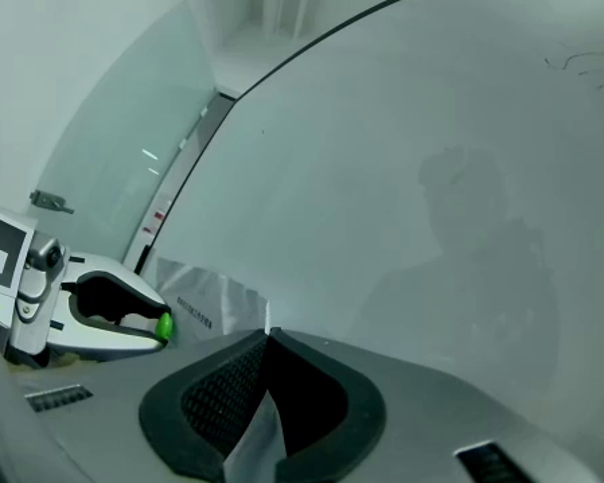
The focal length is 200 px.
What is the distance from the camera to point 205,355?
76 millimetres

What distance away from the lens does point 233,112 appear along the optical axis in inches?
19.36

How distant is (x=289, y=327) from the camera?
0.329ft

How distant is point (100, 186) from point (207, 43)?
5.020 ft

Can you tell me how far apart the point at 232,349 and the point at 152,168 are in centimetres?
160.2

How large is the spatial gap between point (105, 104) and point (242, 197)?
4.016 ft

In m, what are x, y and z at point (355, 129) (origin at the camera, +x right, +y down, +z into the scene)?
(0.039, -0.075, 0.127)

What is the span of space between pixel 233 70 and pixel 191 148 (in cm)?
84.9

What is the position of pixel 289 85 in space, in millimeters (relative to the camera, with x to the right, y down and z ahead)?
(-12, -240, 262)

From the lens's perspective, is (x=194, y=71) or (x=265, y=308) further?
(x=194, y=71)

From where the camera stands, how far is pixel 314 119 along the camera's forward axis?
17.0cm

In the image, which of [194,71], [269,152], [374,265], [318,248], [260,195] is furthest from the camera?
[194,71]

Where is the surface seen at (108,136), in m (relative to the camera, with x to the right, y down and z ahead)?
(-1.052, -0.571, 0.726)

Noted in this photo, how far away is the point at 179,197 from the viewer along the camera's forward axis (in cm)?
50.5

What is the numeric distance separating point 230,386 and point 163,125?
1.60m

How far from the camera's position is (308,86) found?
0.21 metres

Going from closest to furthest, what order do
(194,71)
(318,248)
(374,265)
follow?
(374,265), (318,248), (194,71)

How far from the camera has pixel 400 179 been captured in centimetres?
9.2

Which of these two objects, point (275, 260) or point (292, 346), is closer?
point (292, 346)

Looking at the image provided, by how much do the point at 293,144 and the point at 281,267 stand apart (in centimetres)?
11.7

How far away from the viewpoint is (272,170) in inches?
7.15

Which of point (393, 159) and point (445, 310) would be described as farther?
point (393, 159)

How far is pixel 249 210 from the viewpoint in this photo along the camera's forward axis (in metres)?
0.18
